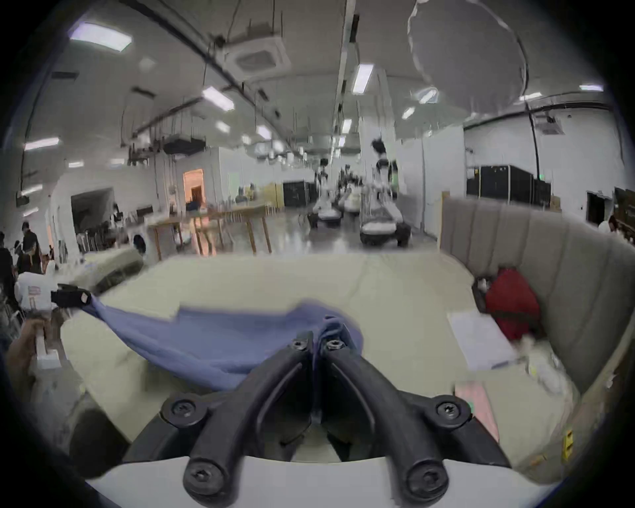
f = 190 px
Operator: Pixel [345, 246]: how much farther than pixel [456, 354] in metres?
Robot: 2.37 m
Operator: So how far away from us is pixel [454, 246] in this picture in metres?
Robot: 0.82 m
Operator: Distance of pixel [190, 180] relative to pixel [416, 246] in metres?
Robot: 8.14 m
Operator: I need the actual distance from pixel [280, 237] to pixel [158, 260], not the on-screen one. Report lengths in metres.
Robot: 2.25 m
